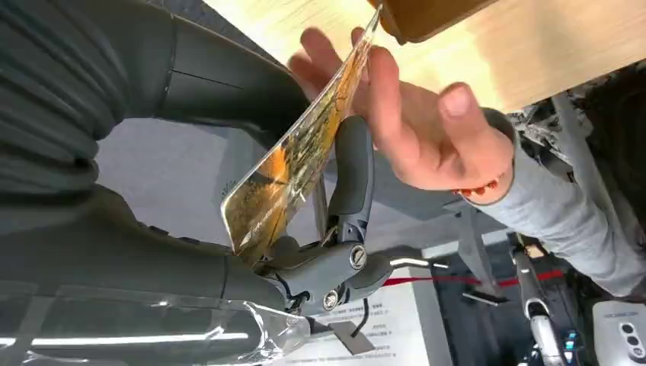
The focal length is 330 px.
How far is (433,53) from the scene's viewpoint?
0.368m

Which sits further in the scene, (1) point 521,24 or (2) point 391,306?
(2) point 391,306

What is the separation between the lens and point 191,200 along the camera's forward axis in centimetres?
246.9

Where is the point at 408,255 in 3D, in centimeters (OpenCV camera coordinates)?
(140.6, 116.9, 546.2)

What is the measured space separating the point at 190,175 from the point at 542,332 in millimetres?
2081

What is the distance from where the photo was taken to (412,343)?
4793mm

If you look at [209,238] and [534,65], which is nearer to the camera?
[534,65]

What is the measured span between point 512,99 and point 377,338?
5.211 m

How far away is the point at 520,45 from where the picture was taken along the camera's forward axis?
373 millimetres

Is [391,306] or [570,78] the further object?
[391,306]

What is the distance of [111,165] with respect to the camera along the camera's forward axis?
189.6 centimetres

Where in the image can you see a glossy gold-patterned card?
(292, 149)

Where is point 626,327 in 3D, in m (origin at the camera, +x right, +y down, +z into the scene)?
(1.161, 0.545, 1.255)

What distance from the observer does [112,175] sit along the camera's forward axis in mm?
1990

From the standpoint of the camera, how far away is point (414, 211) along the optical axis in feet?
11.847

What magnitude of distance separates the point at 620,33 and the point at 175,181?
224.9cm

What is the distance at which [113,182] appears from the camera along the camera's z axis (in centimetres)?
207.0

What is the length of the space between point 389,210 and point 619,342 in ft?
7.420
